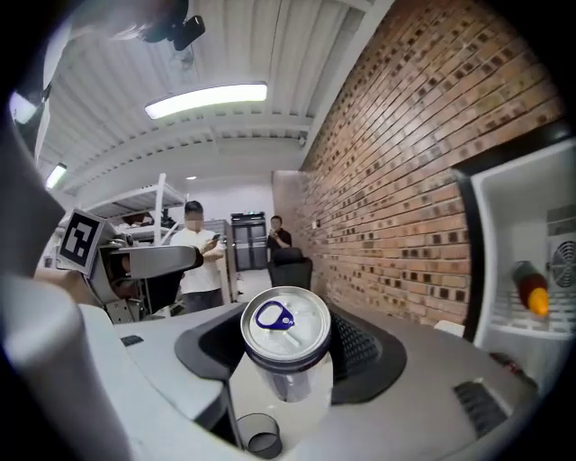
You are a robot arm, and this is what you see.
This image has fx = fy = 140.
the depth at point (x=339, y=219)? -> About 4.1 feet.
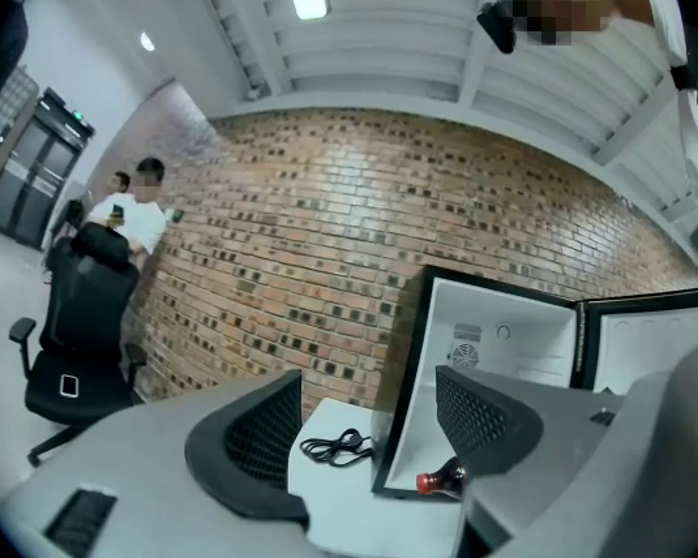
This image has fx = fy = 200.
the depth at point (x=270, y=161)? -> About 3.7 feet.
